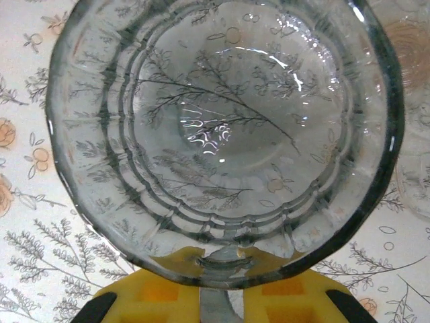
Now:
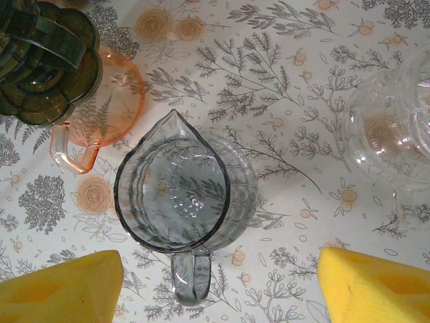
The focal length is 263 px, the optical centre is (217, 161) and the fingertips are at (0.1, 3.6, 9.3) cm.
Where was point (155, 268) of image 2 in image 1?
[51, 279]
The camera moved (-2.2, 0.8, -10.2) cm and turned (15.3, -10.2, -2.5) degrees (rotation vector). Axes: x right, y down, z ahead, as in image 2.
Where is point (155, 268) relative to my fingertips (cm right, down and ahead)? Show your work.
Match in image 1: (51, 279)
Lens distortion: small
With the camera's turn undone = (51, 279) rotated by (-15.3, 10.2, 2.5) degrees = (83, 352)
Disparity in y = 352 - 268 = 84 px
Pixels from centre = 352 - 161 = 191 px
Depth = (focal length * move down - pixels from centre * move ahead) / disparity = (263 * 0.8 - 191 * (-10.2)) / 84 = (210.4 - (-1948.2)) / 84 = 2158.6 / 84 = 25.7 cm
Right of the camera = (x - centre x) * depth / focal length = (155 - 217) * 25.7 / 263 = -6.1 cm
Down from the camera = (y - centre y) * depth / focal length = (268 - 161) * 25.7 / 263 = 10.5 cm
From the fingertips = (right, down, depth) - fingertips = (-6.1, 10.5, 25.7) - (0.1, 3.6, 9.3) = (-6.2, 6.9, 16.4) cm
Between the fingers? no
